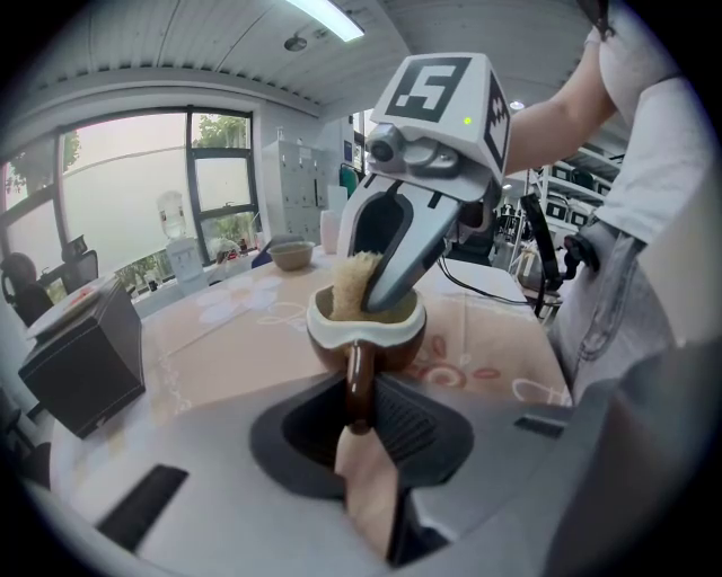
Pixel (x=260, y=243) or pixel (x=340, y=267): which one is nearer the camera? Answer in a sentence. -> Of pixel (x=260, y=243) and pixel (x=340, y=267), the camera is closer to pixel (x=340, y=267).
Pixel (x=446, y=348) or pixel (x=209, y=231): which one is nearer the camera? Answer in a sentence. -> Of pixel (x=446, y=348) and pixel (x=209, y=231), the camera is closer to pixel (x=446, y=348).
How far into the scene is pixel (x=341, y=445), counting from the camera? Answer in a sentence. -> Pixel (x=341, y=445) sits 9.1 centimeters from the camera.
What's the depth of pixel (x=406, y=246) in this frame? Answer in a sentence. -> The range from the camera to pixel (x=406, y=246) is 11.0 centimeters.
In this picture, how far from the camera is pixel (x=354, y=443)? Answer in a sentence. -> The scene depth at pixel (x=354, y=443) is 9.3 centimeters.
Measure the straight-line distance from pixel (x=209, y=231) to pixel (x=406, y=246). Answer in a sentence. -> Measured in 3D, the distance from pixel (x=209, y=231) to pixel (x=406, y=246) is 271.2 centimeters.
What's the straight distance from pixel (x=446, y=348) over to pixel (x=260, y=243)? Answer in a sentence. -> The distance of pixel (x=446, y=348) from pixel (x=260, y=243) is about 270.9 centimeters.
